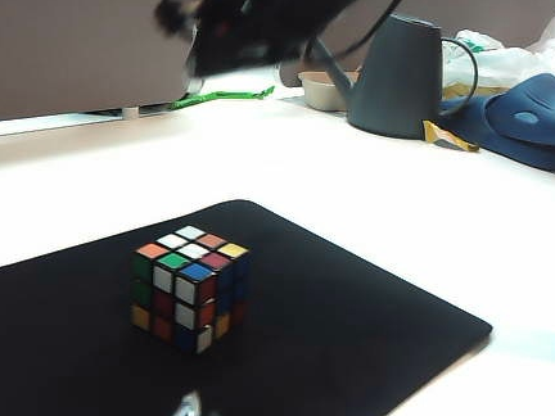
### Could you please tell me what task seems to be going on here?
Possibly picking up a puzzle cube

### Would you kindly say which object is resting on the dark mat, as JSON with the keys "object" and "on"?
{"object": "puzzle cube", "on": "dark mat"}

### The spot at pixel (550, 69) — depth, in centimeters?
100.1

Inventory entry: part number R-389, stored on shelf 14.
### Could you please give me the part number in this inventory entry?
R-389

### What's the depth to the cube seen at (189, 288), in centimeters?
36.5

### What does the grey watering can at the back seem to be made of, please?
Plastic, it seems

